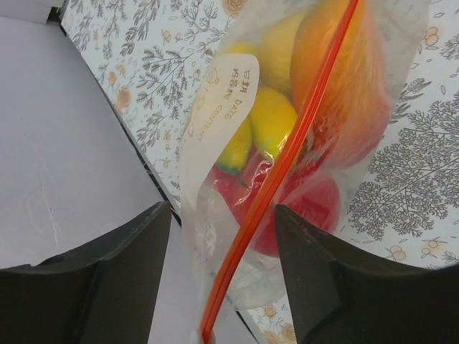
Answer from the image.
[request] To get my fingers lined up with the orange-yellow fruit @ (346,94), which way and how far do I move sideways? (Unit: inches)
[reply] right by 3.0
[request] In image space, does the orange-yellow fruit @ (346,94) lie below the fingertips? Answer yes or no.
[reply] no
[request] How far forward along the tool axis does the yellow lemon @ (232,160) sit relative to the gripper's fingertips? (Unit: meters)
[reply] 0.030
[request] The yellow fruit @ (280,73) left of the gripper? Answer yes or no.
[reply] no
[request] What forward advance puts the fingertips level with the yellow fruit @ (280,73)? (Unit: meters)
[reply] 0.081
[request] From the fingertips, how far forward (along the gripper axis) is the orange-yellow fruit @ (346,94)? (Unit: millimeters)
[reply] 65
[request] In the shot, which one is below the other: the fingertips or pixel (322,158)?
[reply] the fingertips
